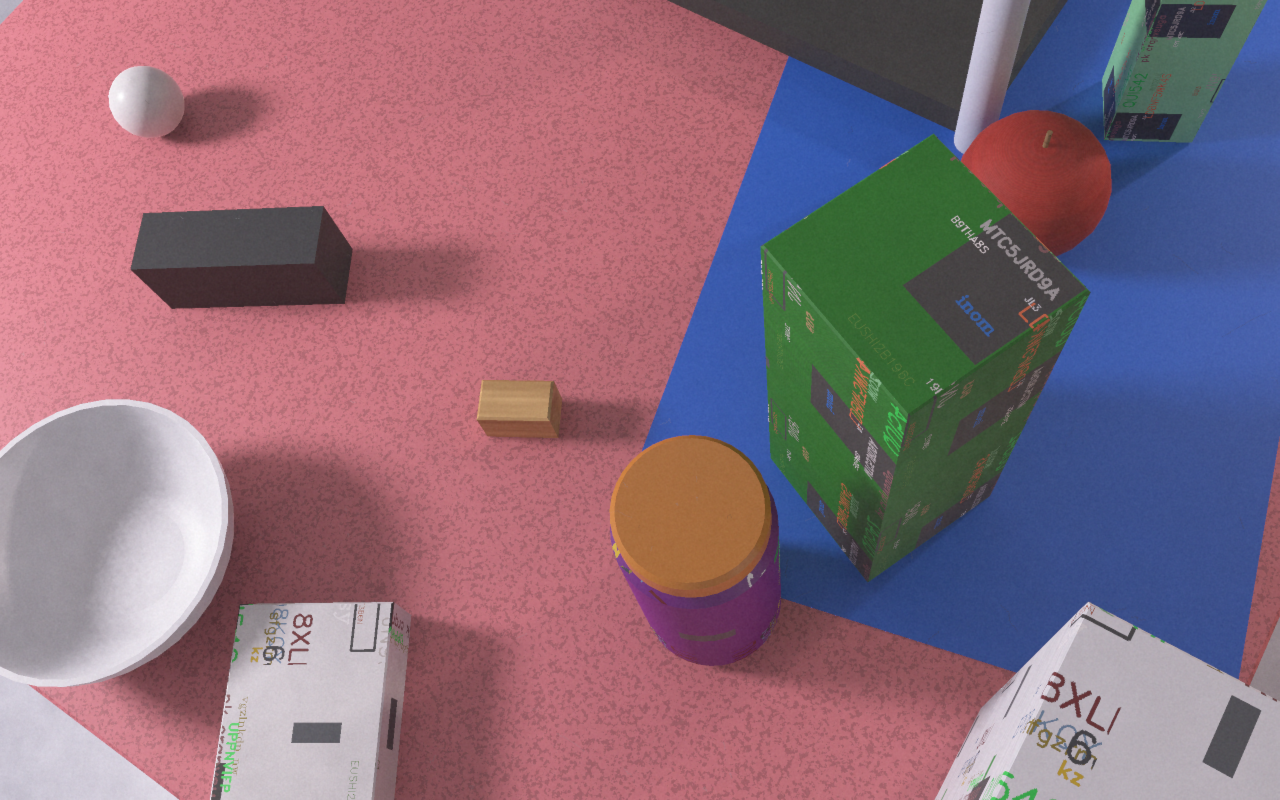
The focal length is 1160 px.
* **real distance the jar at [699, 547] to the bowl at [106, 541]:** 0.33 m
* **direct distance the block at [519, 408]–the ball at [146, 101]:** 0.29 m
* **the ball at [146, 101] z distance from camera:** 0.64 m
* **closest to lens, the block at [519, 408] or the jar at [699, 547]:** the jar
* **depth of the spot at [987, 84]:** 0.55 m
